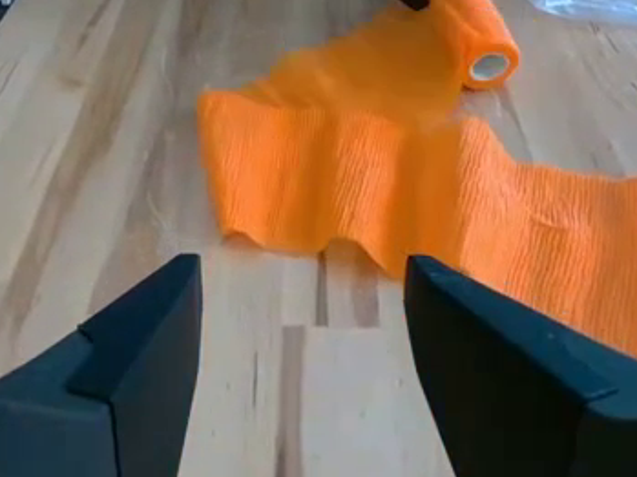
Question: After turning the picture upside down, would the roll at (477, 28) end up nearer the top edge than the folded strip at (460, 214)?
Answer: No

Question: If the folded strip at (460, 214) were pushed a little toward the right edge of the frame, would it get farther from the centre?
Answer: Yes

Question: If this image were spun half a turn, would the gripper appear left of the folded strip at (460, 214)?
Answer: No

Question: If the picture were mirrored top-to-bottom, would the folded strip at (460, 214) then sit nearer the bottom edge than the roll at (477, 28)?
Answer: No

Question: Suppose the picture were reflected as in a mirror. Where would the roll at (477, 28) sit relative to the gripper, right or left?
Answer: Left

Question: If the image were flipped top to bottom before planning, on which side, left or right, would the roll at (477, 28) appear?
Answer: Right

